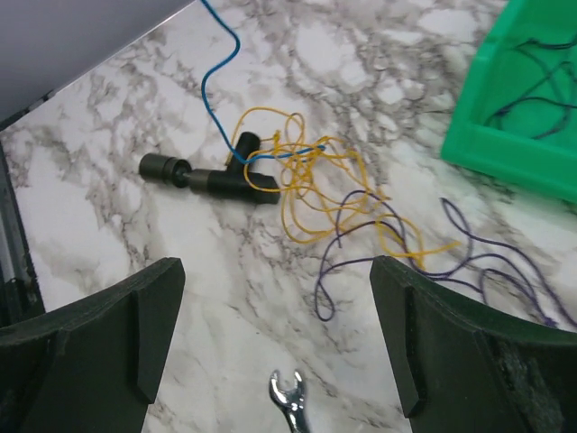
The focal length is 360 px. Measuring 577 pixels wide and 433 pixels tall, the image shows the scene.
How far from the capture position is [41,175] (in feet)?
1.25

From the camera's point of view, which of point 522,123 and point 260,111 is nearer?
point 522,123

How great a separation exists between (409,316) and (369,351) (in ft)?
0.46

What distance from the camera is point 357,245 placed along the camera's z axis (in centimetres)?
26.4

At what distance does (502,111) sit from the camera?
0.902 ft

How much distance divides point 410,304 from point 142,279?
0.08 m

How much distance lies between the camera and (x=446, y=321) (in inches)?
3.18

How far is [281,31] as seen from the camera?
15.15 inches

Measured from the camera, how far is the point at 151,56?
42.2 cm

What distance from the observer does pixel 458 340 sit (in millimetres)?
75

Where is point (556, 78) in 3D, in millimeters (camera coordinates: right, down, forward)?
(211, -110, 277)

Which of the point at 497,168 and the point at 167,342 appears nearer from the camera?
the point at 167,342

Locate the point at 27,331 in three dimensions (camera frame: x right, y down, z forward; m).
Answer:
(-0.055, 0.024, 0.073)

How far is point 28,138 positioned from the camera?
412 millimetres

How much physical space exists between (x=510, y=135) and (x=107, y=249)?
329 millimetres

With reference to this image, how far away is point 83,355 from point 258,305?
0.19 meters

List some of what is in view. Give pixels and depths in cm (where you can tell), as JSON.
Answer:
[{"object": "small wrench", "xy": [290, 401], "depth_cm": 22.9}, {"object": "purple strand", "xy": [353, 262]}, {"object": "blue strand", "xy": [204, 82]}]

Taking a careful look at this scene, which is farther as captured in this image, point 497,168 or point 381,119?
point 381,119
